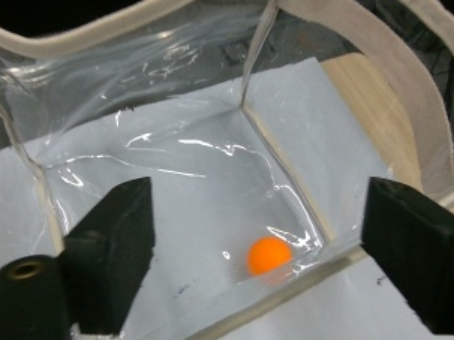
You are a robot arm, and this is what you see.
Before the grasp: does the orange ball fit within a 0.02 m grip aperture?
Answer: No.
